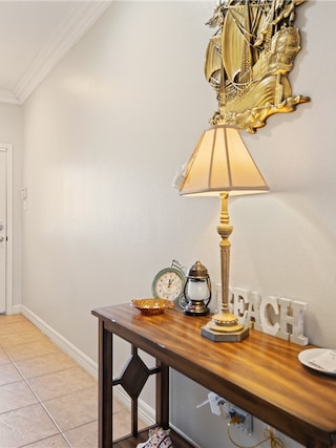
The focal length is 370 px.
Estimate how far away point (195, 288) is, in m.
1.471
